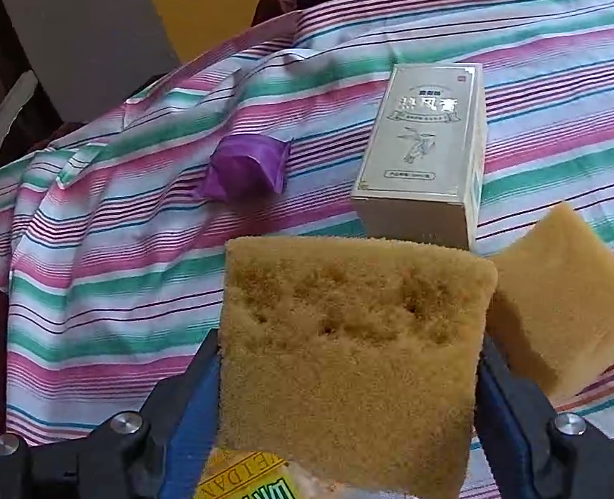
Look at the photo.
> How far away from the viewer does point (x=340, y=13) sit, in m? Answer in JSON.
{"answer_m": 0.328}
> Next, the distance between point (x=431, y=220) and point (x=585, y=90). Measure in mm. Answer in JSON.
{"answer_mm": 165}
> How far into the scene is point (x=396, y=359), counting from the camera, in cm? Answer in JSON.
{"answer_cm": 9.3}
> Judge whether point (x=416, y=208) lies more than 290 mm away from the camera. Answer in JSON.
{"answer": false}
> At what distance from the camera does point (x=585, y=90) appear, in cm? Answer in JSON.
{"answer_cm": 23.5}
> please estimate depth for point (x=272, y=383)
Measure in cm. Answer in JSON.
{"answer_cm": 10.2}
